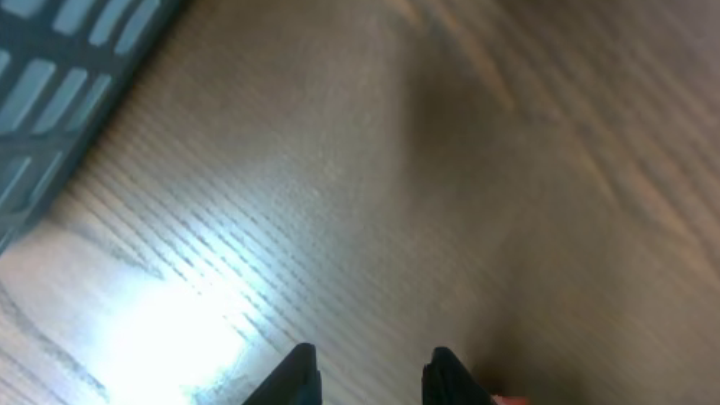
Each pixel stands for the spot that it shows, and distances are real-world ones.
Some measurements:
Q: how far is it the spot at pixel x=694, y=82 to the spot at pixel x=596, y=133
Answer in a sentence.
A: distance from the spot at pixel x=694, y=82 to the spot at pixel x=596, y=133 is roughly 6.0 centimetres
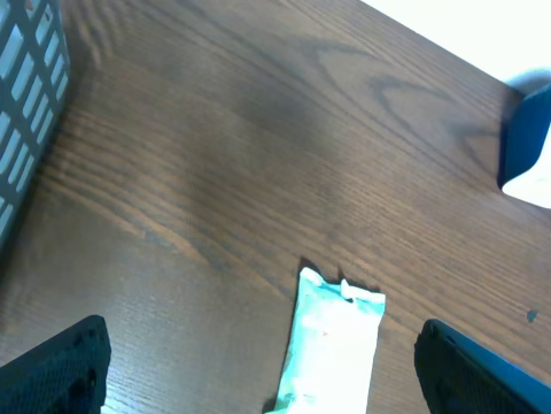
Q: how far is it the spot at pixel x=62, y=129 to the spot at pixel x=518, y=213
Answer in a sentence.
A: distance from the spot at pixel x=62, y=129 to the spot at pixel x=518, y=213 is roughly 48.5 centimetres
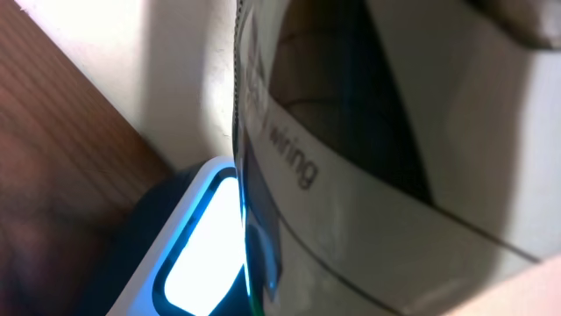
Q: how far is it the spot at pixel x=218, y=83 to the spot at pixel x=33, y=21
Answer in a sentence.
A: distance from the spot at pixel x=218, y=83 to the spot at pixel x=33, y=21 is roughly 13.0 centimetres
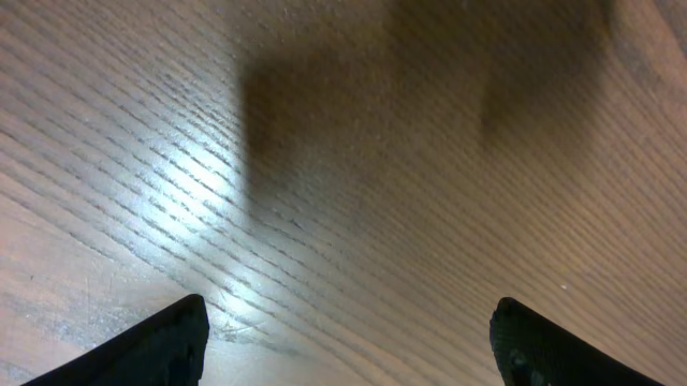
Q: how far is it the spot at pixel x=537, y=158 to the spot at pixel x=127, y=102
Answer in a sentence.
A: distance from the spot at pixel x=537, y=158 to the spot at pixel x=127, y=102 is roughly 15.8 centimetres
